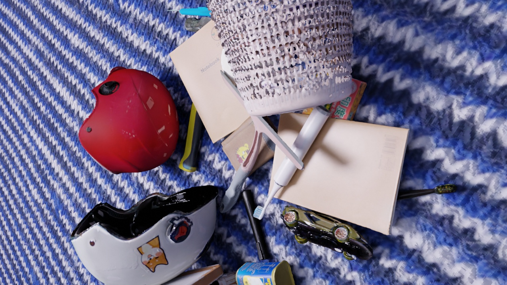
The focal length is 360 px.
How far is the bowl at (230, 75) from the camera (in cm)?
63.3
